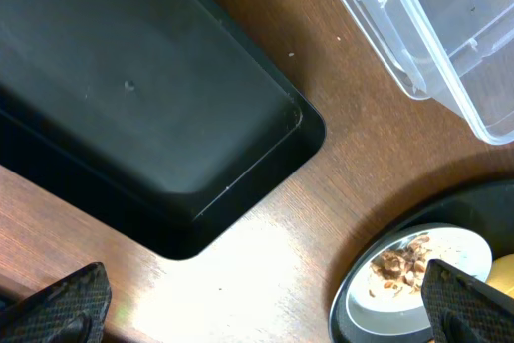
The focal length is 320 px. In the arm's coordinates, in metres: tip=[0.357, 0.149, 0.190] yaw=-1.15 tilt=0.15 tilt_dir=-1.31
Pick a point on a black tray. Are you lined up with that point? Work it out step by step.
Black tray: at (121, 97)
Going straight down, the gripper lands at: (232, 94)
Offset right in the image ≈ -0.090 m
Offset up in the image ≈ 0.000 m
Image right, in the arm's axes = (cos(yaw), sin(yaw)) = (cos(-1.15), sin(-1.15)) = (0.408, -0.913)
Image up, in the arm's axes = (-sin(yaw), cos(yaw)) = (0.913, 0.408)
Move = offset right × image right + offset up × image up = -0.090 × (0.408, -0.913) + 0.000 × (0.913, 0.408) = (-0.037, 0.082) m
New position = tip + move = (0.357, 0.149) + (-0.037, 0.082) = (0.320, 0.231) m
Length of the move = √((-0.037)² + 0.082²) = 0.090 m
Lined up (within 0.02 m)? 0.090 ≥ 0.02, so no
